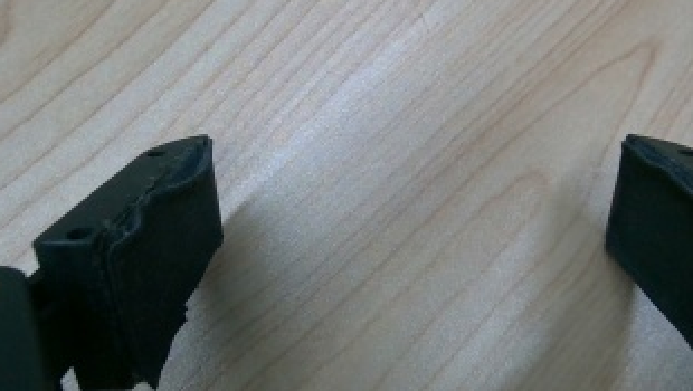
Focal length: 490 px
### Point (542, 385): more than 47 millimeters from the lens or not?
yes

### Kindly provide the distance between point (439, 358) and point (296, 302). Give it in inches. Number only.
1.2

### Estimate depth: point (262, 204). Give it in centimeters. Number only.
10.6

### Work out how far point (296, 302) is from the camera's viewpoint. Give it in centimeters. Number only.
9.8

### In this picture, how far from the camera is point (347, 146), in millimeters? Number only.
110

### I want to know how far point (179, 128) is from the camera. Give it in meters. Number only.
0.114

